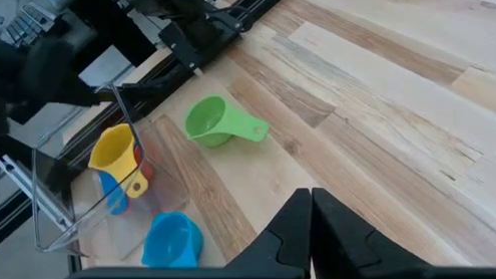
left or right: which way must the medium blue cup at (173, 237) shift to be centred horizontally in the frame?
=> right
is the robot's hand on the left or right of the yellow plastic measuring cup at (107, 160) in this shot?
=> right
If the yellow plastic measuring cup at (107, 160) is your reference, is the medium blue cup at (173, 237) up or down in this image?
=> down
